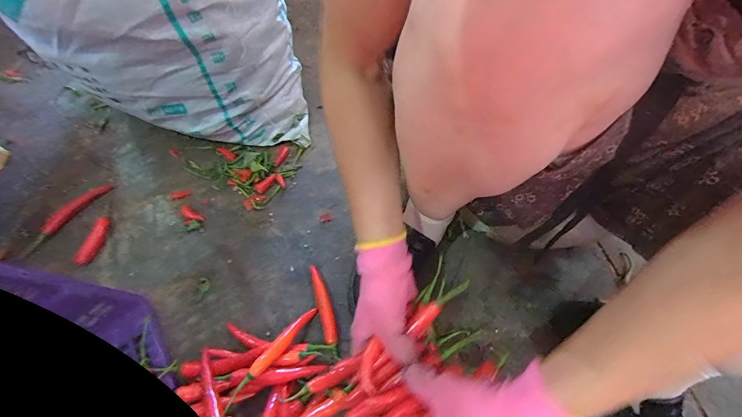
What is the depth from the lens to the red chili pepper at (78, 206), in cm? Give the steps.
Edges: (43, 233), (108, 184)
Physical size parallel to the image plane ≈ 13.2 cm
Size in pixels = √((108 - 43)² + (233 - 184)²) = 81 px
Focal length ≈ 350 px
Distance from the camera = focal length × physical size / size in pixels = 350 × 13.2 / 81 = 57.0 cm
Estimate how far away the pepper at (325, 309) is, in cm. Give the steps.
Edges: (313, 265), (333, 344)
Physical size parallel to the image plane ≈ 11.6 cm
Size in pixels = √((333 - 313)² + (344 - 265)²) = 81 px
Distance from the camera = focal length × physical size / size in pixels = 350 × 11.6 / 81 = 50.1 cm
